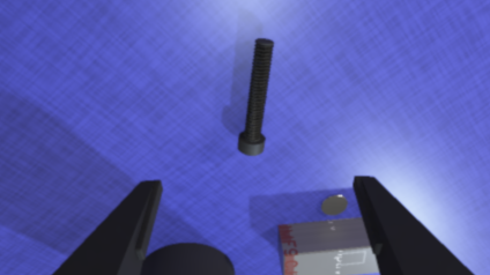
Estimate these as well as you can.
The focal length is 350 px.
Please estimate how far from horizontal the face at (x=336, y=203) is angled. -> Roughly 0°
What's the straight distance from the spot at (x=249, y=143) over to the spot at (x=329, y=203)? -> Roughly 3 in
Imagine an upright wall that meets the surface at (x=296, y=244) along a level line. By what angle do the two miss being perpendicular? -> Roughly 90°
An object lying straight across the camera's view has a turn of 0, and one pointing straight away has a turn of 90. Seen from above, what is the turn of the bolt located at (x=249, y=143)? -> Roughly 84°
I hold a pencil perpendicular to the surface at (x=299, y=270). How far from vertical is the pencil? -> Roughly 0°
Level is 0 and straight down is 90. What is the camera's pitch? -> Roughly 57°
